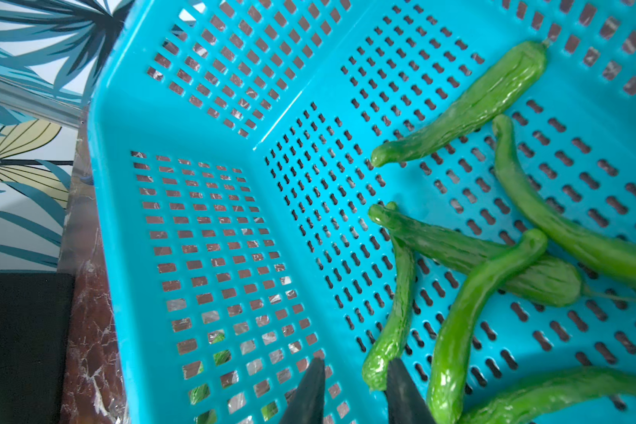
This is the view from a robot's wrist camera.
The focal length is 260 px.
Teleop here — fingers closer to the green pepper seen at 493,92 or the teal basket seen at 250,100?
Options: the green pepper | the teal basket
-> the green pepper
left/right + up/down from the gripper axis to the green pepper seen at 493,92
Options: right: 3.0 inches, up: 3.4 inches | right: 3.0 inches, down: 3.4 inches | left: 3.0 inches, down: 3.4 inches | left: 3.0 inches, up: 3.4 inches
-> right: 3.0 inches, up: 3.4 inches
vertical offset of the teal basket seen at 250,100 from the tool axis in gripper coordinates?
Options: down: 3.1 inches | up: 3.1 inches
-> up: 3.1 inches
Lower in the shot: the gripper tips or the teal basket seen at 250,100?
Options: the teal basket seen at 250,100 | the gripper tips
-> the gripper tips
